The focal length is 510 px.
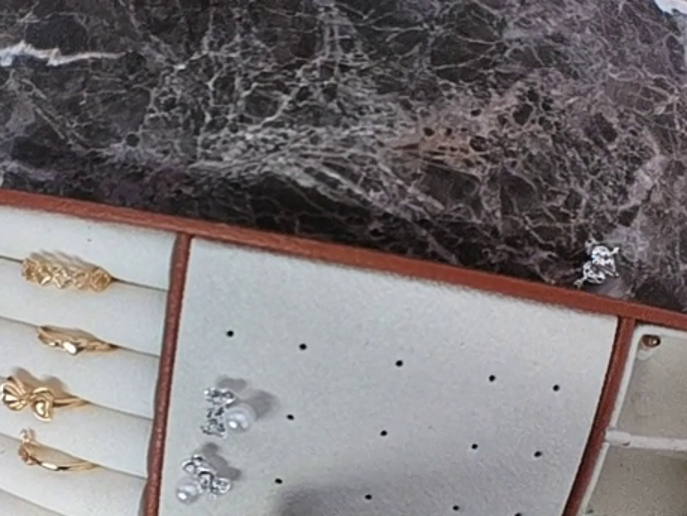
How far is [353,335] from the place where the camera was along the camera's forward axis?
0.314 feet

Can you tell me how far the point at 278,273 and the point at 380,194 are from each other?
0.035 meters

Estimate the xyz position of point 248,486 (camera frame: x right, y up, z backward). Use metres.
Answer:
(-0.019, -0.047, -0.097)

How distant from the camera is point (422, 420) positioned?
3.79 inches

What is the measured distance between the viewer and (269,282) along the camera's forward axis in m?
0.096

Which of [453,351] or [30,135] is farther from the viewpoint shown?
[30,135]

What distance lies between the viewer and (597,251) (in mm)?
115

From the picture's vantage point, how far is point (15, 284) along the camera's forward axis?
3.86 inches

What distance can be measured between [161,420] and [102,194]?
0.058 meters

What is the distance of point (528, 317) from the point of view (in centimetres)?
9.5

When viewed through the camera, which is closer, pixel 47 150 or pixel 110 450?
pixel 110 450

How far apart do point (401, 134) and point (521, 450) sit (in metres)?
0.074

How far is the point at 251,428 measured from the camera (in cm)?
9.6

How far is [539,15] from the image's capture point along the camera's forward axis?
115mm

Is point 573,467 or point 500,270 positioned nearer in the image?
point 573,467

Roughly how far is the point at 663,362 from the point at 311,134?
0.106m

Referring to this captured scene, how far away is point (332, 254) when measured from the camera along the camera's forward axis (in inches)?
3.78

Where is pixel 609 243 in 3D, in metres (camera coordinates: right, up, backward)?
(0.067, 0.004, -0.117)

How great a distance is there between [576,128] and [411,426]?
81 millimetres

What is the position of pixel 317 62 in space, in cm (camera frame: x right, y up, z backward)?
(-0.6, 4.6, -11.6)

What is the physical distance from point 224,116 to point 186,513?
91 mm
